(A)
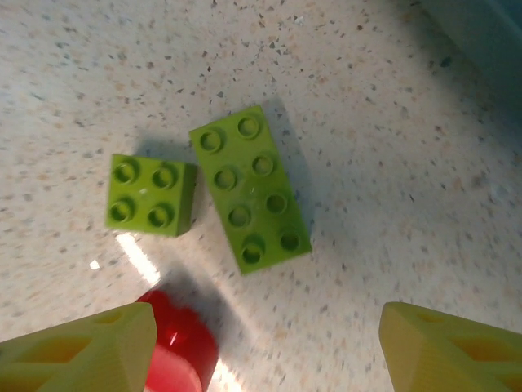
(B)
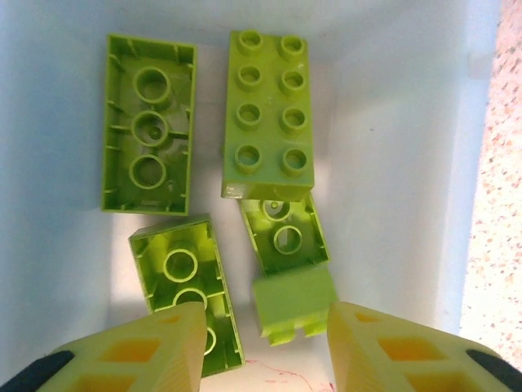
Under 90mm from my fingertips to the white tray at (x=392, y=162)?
yes

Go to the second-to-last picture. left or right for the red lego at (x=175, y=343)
left

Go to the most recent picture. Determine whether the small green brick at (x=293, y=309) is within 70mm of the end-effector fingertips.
yes

